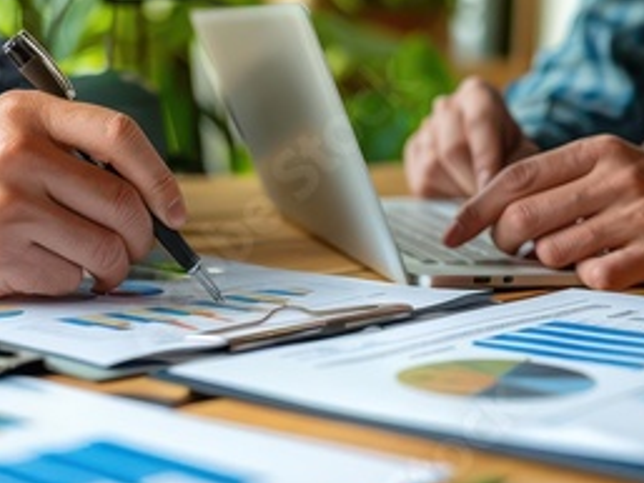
When the paper document at (159, 314) and the silver laptop at (332, 156) are compared by camera distance, the farther is the silver laptop.
The range from the camera to the ballpoint pen at (63, 88) is 108.0 centimetres.
The physical length of the ballpoint pen at (63, 88) comes to roughly 15.4 centimetres.
